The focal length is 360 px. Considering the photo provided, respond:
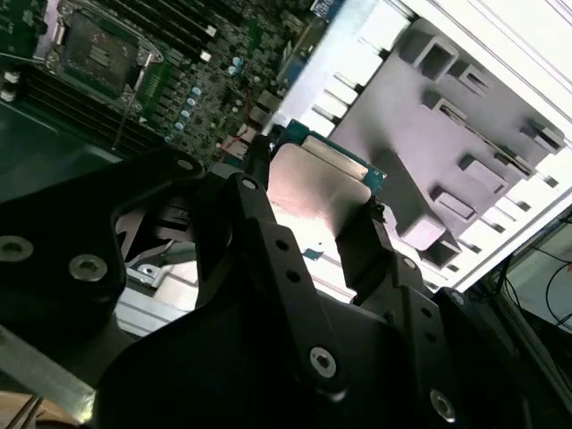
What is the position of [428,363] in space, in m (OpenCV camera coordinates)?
(0.031, 0.032, 0.075)

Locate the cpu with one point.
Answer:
(313, 188)

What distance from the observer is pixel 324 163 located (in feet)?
0.442

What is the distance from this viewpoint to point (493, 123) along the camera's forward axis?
37.6cm

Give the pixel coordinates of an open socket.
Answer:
[94,50]

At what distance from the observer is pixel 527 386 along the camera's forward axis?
3.28 inches

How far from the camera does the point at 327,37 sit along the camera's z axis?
0.187 metres

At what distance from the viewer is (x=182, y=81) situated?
342mm

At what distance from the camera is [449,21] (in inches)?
13.01

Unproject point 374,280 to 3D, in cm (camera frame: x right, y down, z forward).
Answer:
(3.2, 2.4, 12.5)

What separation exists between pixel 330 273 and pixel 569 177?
12.33 inches

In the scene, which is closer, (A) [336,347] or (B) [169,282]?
(A) [336,347]

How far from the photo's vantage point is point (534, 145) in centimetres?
38.8

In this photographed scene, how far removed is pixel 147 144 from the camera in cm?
37.4

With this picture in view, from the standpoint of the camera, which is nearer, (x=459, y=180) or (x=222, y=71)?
(x=222, y=71)

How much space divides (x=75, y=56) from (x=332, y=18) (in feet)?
0.878

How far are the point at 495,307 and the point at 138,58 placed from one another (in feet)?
4.216

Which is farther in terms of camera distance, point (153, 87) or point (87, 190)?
point (153, 87)
